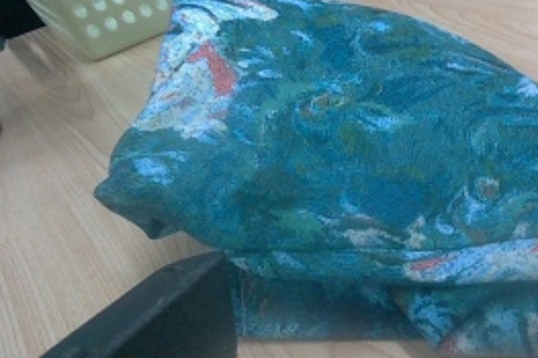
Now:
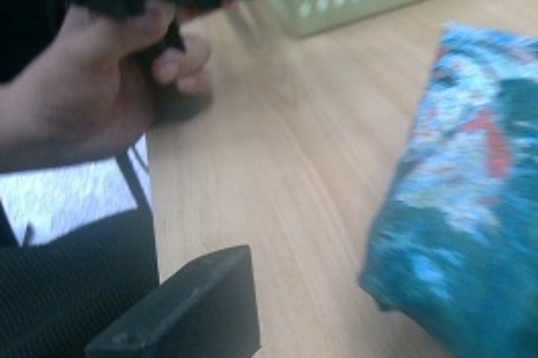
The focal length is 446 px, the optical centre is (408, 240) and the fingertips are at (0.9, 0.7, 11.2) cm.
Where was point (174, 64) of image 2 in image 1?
out of view
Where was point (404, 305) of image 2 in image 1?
[132, 199]
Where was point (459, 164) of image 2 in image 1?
[184, 89]
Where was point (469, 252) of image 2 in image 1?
[194, 150]
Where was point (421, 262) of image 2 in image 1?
[145, 162]
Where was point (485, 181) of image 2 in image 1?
[214, 99]
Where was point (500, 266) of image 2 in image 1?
[223, 155]
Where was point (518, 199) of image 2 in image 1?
[243, 107]
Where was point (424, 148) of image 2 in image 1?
[159, 86]
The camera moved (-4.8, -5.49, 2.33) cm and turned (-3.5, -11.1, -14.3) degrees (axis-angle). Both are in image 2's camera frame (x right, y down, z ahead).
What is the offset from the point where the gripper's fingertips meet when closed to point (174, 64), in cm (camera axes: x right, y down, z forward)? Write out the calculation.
In image 1: out of view, so can't triangulate
Depth ~ 27.4 cm
Right of the camera ~ -14.5 cm
Down from the camera ~ -10.9 cm
From the fingertips = (right, down, depth) - fingertips = (-14.5, -10.9, 27.4) - (0.9, 0.7, 11.2) = (-15.4, -11.6, 16.2) cm
If I closed now, would that point be between the fingertips? no
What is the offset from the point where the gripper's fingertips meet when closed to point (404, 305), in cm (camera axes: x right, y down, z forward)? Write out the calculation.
In image 1: (132, 199)
Lens distortion: small
Corrected for the turn = (132, 199) rotated by (3.5, 11.1, 14.3) degrees = (257, 125)
Shift in y = 125 - 305 = -180 px
Pixels from centre = 125 - 240 = -115 px
Depth = (focal length * move down - pixels from centre * move ahead) / shift = (446 * (-5.49) - (-115) * 2.33) / (-180) = (-2448.54 - (-267.95)) / (-180) = -2180.59 / (-180) = 12.1 cm
Right of the camera = (x - centre x) * depth / focal length = (404 - 408) * 12.1 / 446 = -0.1 cm
Down from the camera = (y - centre y) * depth / focal length = (305 - 240) * 12.1 / 446 = 1.8 cm
From the fingertips = (right, down, depth) - fingertips = (-0.1, 1.8, 12.1) - (0.9, 0.7, 11.2) = (-1.0, 1.1, 0.9) cm
If I closed now, would that point be between the fingertips? maybe
